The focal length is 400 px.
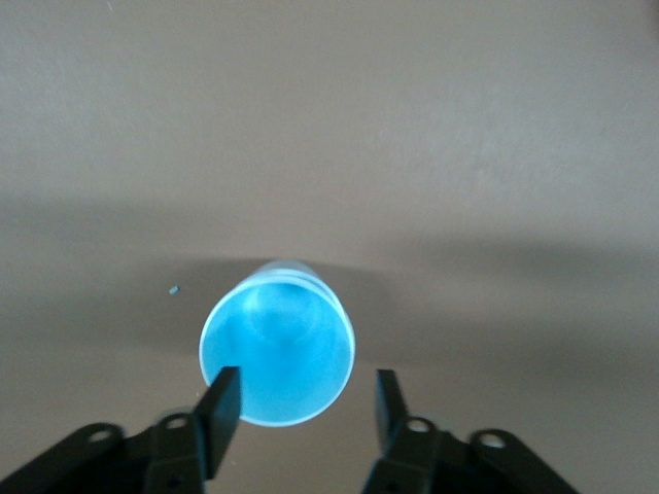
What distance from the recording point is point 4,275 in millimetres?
293

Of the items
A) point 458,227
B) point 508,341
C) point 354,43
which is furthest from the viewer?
point 508,341

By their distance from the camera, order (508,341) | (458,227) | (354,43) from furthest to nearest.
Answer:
(508,341) > (458,227) > (354,43)

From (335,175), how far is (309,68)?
7.8 centimetres

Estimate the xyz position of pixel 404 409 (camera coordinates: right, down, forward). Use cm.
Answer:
(2.3, 5.1, 12.9)

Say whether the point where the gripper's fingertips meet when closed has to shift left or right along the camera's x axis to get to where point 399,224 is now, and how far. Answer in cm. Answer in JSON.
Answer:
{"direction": "right", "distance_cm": 6.2}

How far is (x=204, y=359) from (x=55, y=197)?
0.616 ft

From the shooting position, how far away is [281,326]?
0.30 metres

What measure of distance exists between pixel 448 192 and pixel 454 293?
0.08 meters

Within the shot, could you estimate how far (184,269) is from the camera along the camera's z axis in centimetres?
30.3

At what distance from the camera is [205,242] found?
300 millimetres

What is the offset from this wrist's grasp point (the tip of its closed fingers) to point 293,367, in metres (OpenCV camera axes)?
(-0.015, 0.014, 0.096)

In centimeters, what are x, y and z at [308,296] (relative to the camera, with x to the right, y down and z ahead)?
(-1.8, 3.4, 29.8)

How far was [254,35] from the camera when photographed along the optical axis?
0.908 ft

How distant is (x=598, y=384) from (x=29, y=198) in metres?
0.49

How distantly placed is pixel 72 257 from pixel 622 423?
488mm

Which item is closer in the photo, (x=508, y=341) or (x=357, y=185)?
(x=357, y=185)

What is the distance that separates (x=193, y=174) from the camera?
290 mm

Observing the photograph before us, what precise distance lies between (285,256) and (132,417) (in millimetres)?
183

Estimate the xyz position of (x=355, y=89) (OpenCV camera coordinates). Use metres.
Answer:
(0.017, -0.118, 0.289)

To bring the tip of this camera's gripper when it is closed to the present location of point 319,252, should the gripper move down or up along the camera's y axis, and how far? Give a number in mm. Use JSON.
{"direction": "up", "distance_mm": 61}

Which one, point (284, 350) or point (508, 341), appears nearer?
point (284, 350)

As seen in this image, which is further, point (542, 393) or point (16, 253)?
point (542, 393)

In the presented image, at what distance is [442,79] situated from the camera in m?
0.29

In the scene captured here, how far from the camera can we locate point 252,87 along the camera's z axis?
0.28 metres

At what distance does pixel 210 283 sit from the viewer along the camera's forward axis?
306 millimetres

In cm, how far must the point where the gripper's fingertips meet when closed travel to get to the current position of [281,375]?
9.0
